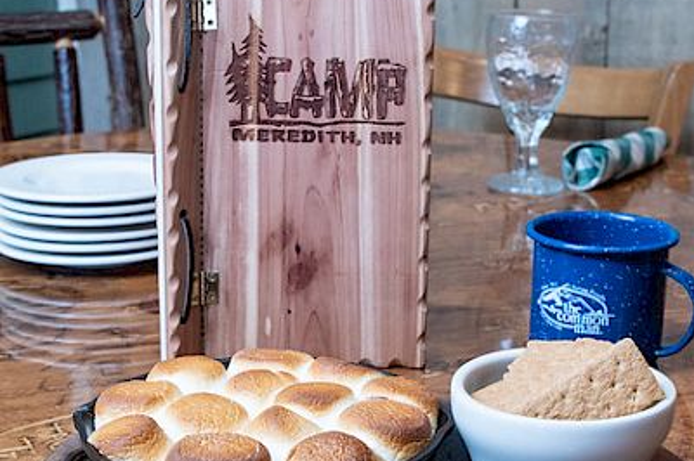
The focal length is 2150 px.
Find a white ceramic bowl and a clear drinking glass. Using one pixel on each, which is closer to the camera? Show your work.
White ceramic bowl: pixel (556, 449), depth ≈ 100.4 cm
Clear drinking glass: pixel (530, 87), depth ≈ 190.8 cm
Depths: 100.4 < 190.8
Closer: white ceramic bowl
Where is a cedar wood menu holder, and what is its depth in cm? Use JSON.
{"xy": [290, 132], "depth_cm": 127.7}
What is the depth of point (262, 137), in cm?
127.5
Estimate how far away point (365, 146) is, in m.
1.28
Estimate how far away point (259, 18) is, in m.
1.26
